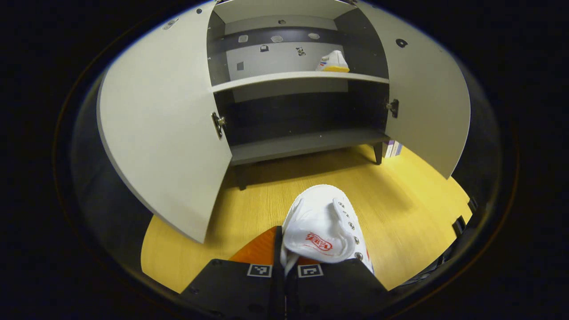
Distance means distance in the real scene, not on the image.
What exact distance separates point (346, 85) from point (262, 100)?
378 mm

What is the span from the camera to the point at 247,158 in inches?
13.29

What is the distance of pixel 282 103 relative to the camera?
527mm

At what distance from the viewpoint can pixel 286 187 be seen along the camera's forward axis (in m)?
0.40

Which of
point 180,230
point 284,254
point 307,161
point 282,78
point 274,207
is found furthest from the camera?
point 307,161

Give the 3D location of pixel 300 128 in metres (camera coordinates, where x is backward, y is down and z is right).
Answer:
(-0.457, -0.125, 0.052)

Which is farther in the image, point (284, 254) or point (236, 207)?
point (236, 207)

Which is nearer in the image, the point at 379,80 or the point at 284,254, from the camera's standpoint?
the point at 284,254

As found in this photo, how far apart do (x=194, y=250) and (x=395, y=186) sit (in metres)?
0.60

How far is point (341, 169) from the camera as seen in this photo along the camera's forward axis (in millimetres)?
438

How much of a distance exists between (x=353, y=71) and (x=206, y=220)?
2.238 feet

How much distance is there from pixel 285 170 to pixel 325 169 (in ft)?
0.44

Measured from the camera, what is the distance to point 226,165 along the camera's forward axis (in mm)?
294

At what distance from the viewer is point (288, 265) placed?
7.2cm

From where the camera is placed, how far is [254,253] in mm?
85

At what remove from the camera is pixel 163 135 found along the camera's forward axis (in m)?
0.11

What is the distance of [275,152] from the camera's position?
1.129 feet

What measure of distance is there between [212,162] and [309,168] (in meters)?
0.31

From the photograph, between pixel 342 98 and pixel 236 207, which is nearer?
pixel 236 207

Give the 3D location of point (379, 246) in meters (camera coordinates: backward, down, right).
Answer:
(-0.200, 0.209, 0.205)

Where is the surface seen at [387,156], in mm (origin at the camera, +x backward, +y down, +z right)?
(-448, -21, 399)

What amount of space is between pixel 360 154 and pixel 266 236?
0.50 meters

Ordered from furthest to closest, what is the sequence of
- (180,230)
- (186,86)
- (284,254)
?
(186,86)
(180,230)
(284,254)
